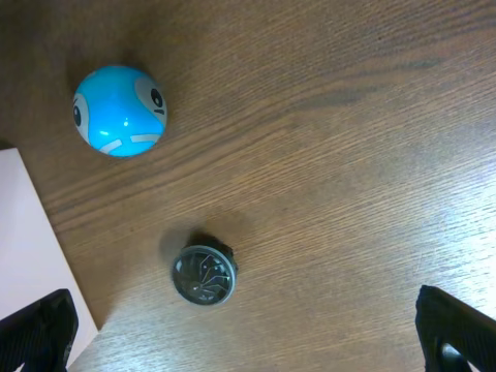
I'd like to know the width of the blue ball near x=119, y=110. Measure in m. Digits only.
0.058
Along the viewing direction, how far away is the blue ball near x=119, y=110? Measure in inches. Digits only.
8.1
